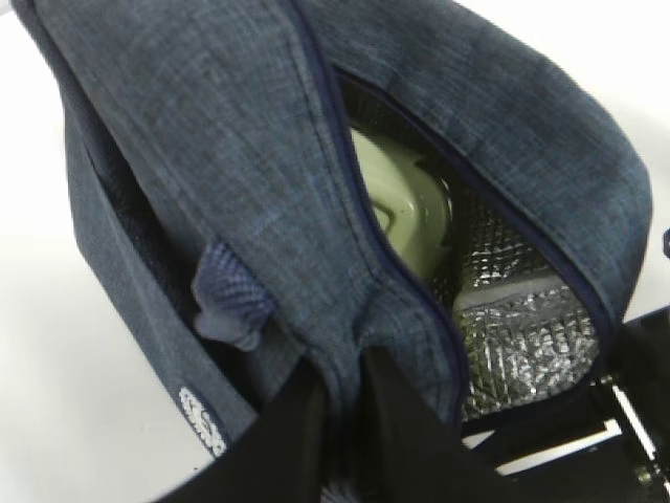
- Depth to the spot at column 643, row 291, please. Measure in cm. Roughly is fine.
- roughly 30 cm
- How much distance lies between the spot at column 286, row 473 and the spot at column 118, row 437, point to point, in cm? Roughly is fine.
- roughly 21 cm
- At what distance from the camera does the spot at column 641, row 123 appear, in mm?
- roughly 365 mm
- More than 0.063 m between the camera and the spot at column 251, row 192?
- yes
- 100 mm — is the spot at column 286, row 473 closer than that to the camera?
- yes
